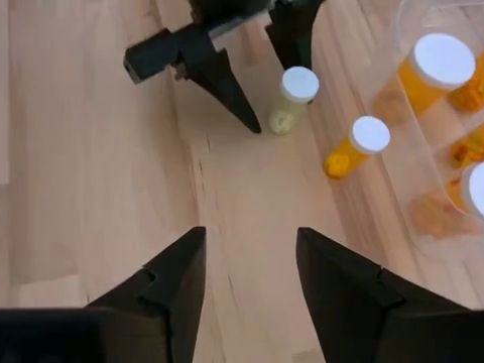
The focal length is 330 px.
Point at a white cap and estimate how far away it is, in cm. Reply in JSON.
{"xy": [443, 59], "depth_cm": 23.5}
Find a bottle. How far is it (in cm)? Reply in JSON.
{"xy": [299, 84], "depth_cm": 22.9}
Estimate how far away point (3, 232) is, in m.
0.240
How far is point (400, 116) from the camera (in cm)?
27.4
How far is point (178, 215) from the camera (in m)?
0.255
